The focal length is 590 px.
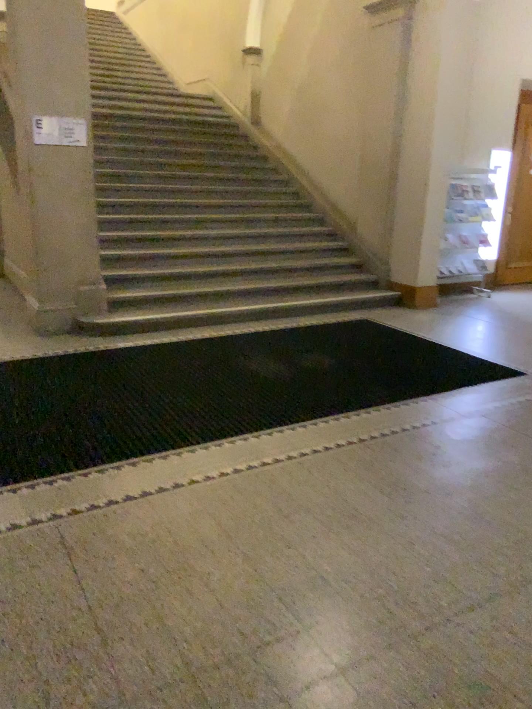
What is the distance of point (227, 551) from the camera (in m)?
2.31

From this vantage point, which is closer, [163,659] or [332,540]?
[163,659]

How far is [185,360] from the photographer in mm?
4602

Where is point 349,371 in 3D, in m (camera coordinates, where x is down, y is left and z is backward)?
(0.18, -0.63, -4.41)

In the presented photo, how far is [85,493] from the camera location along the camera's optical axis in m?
2.69

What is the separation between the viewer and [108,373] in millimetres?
4207

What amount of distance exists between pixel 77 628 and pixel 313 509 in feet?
3.63

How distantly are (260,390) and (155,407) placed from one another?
0.74m

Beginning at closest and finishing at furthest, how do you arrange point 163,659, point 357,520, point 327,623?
point 163,659, point 327,623, point 357,520

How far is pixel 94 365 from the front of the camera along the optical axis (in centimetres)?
437

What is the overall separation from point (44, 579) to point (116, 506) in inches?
20.0

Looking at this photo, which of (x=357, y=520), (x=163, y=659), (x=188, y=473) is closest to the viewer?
(x=163, y=659)

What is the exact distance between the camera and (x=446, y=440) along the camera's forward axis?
10.9ft

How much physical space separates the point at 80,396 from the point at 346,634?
245cm

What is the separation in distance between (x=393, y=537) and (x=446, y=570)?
0.26 meters

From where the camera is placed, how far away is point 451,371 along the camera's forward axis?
4.47m

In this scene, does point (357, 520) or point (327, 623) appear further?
point (357, 520)

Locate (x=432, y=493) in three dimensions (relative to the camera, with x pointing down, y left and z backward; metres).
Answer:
(0.69, -0.79, -2.78)

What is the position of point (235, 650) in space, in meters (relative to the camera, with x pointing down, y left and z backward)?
(0.95, 0.09, -1.83)

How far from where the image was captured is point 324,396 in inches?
155

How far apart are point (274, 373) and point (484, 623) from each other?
101 inches

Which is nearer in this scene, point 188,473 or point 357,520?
point 357,520

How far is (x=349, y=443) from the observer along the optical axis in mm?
3279
